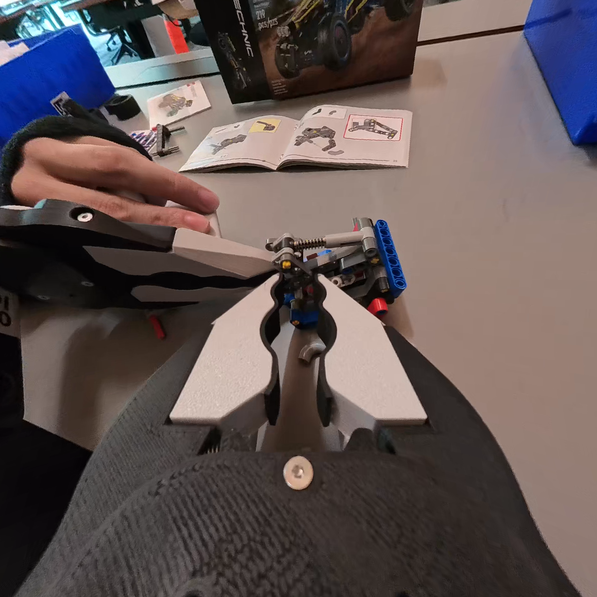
Input: What is the depth value of point (43,162), in inches? Round it. Number only.
Output: 5
Input: Find the distance between point (260,280) and the camera. In inches, please. Round it. Number only.
Output: 6
Input: Let me know the depth of point (524,465). In inches, please. Round it. Number only.
Output: 5
Input: How far does point (386,235) lie from the point of view of this shot, in inches? Round it. Number only.
Output: 6
